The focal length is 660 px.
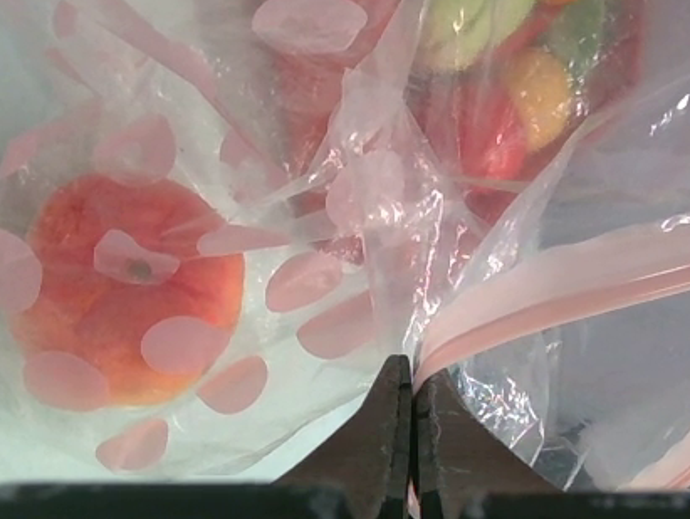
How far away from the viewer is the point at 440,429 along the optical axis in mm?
96

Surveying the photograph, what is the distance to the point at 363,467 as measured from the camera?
82 millimetres

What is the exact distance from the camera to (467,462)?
8.2 centimetres

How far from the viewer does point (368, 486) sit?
7.6 centimetres

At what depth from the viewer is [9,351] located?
22.7cm
